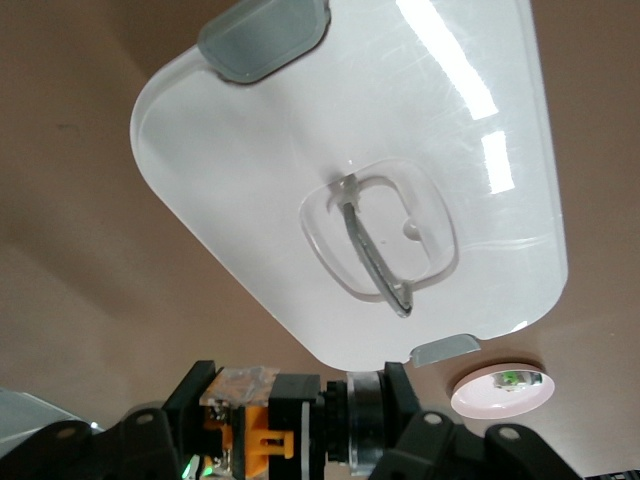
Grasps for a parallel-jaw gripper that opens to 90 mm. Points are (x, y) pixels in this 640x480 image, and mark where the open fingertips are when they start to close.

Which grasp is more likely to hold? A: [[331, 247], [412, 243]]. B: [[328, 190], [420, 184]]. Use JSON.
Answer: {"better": "A", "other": "off_balance"}

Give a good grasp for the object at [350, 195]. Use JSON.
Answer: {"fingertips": [[356, 260], [394, 246]]}

